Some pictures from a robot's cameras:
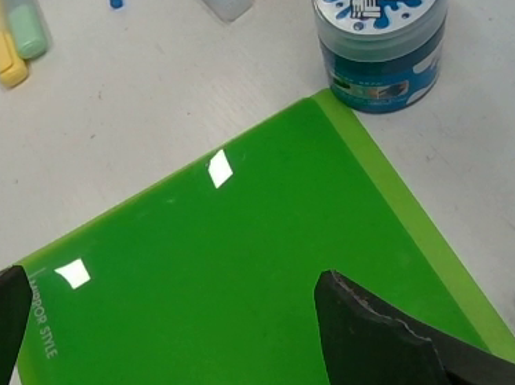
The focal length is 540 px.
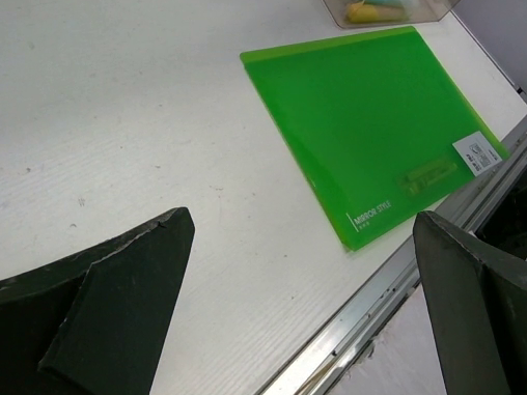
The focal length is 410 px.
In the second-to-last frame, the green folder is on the left.
